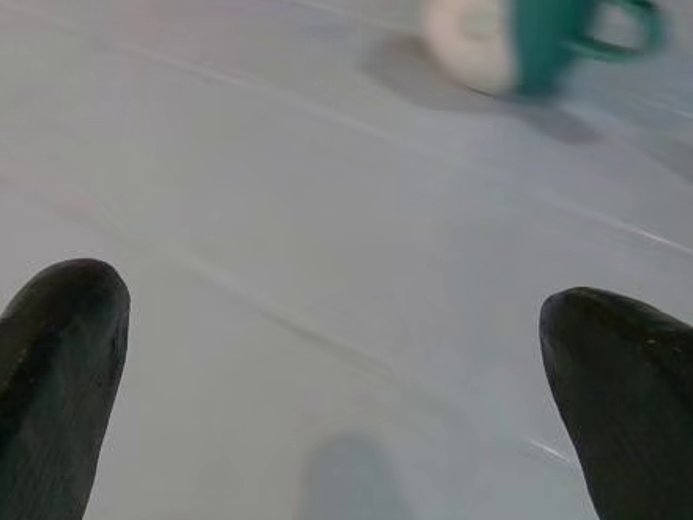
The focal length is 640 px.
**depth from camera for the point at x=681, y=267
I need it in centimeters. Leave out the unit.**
22.6

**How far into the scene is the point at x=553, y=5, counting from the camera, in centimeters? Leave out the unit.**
25.9

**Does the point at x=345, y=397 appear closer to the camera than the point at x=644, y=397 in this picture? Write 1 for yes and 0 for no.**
0

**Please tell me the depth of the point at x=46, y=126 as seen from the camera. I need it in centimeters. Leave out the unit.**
24.5

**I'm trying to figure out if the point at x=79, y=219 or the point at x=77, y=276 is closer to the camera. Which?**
point at x=77, y=276

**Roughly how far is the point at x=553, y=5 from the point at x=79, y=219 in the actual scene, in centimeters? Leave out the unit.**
19.9

